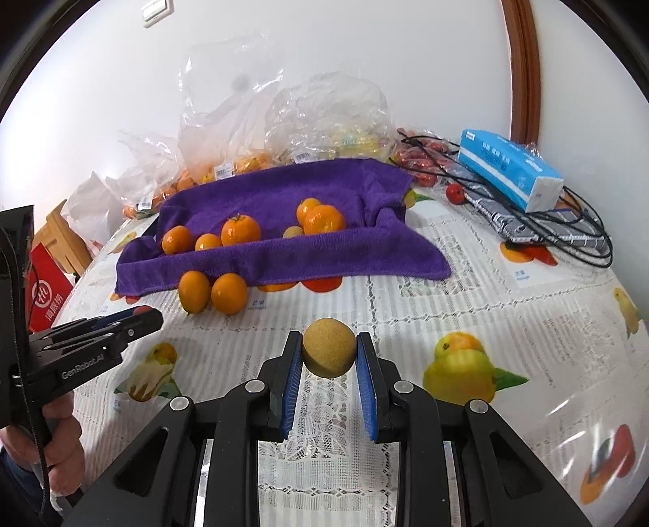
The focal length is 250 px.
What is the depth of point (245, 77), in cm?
27.9
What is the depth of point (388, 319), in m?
0.181
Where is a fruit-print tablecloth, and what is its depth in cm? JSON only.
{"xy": [446, 308], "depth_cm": 17.9}
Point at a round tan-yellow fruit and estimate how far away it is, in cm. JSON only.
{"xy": [329, 353], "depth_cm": 10.4}
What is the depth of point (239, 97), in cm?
27.6
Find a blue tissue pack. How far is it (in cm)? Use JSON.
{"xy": [509, 170], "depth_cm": 23.7}
